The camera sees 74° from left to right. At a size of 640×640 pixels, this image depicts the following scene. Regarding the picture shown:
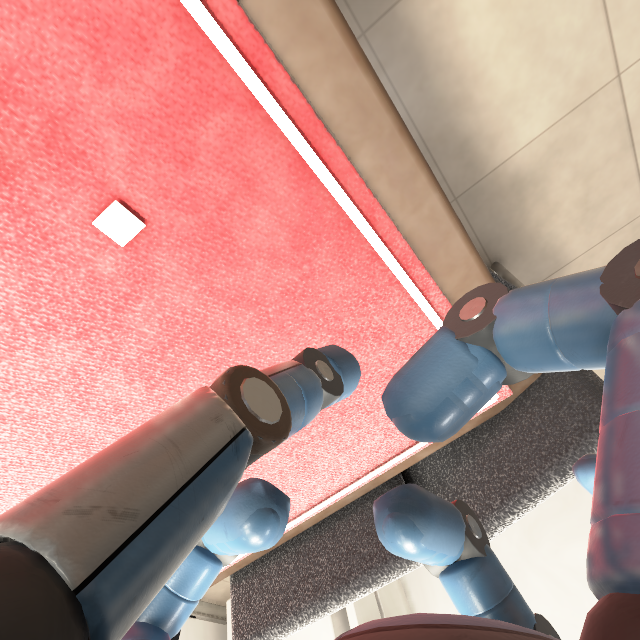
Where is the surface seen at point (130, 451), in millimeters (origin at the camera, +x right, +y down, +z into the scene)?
(-31, 22, 69)

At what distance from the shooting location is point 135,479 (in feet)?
0.210

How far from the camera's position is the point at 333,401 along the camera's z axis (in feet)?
0.453

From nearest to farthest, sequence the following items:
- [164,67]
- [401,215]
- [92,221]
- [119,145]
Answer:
[164,67]
[119,145]
[92,221]
[401,215]

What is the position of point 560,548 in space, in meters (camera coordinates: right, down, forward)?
(1.306, 1.241, 2.289)

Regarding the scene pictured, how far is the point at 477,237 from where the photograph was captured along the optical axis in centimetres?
144.4

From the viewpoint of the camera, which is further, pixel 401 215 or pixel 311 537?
pixel 311 537

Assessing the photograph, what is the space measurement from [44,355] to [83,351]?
4.3 centimetres

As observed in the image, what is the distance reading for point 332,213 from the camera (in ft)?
1.556

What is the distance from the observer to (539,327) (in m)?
0.091

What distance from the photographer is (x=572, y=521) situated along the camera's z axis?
2.325 m

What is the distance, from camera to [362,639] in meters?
0.033

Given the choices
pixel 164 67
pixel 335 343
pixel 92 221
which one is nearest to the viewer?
pixel 164 67

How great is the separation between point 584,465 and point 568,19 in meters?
1.318

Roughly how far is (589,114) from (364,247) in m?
1.192

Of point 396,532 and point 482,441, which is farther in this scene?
point 482,441

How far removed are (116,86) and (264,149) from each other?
0.136 metres

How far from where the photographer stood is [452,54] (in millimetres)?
1090

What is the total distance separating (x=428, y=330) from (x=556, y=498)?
2409 millimetres

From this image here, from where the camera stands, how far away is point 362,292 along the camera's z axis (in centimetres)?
54.8

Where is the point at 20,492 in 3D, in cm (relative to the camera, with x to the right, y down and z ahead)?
(-45.3, 26.1, 63.7)

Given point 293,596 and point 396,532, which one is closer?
point 396,532

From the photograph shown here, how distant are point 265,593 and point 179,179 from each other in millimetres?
847
